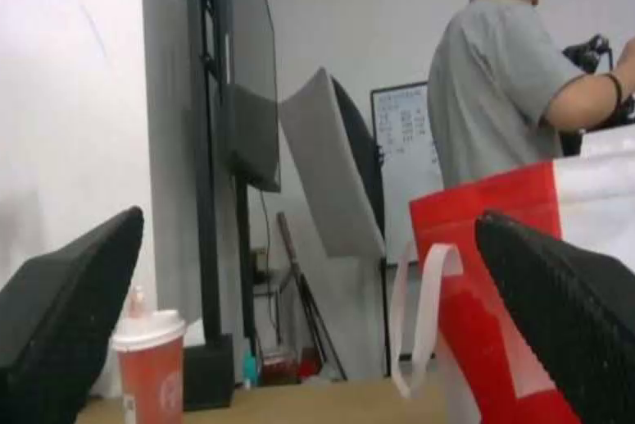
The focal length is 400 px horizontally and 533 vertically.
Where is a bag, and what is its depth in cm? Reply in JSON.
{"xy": [478, 328], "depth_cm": 36.4}
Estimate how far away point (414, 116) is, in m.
2.743
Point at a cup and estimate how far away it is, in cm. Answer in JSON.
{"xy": [151, 394], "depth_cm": 46.8}
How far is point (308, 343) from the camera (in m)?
3.377
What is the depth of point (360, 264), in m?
3.325
